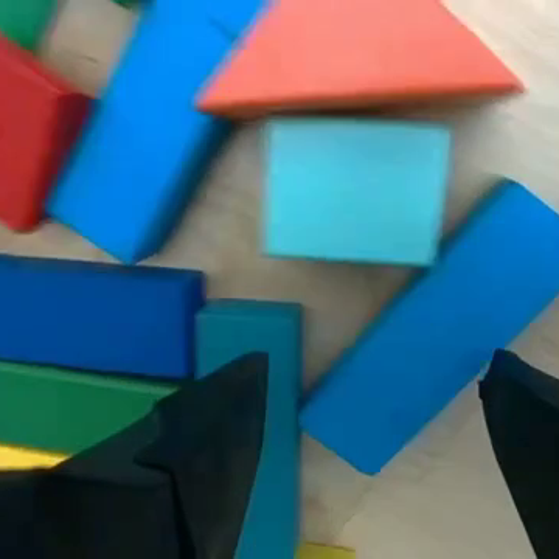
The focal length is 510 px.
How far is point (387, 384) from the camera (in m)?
0.12
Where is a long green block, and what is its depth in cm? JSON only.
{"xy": [45, 409], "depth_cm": 13.4}
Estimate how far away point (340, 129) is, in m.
0.10
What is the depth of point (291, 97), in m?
0.09
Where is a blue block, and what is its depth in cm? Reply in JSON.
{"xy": [514, 256], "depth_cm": 10.8}
